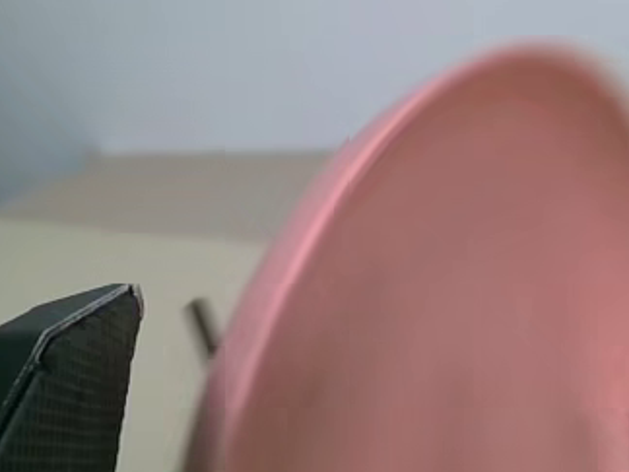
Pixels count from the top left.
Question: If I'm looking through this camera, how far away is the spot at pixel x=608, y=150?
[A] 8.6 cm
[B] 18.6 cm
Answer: B

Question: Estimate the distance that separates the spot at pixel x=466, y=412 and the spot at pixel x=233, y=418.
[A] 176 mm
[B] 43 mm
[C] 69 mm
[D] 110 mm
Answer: C

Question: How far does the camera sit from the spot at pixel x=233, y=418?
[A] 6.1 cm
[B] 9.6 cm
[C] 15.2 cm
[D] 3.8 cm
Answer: B

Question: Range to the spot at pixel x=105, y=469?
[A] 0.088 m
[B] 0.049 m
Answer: A

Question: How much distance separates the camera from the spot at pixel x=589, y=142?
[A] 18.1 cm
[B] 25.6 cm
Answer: A

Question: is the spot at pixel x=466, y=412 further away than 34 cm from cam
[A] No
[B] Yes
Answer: A

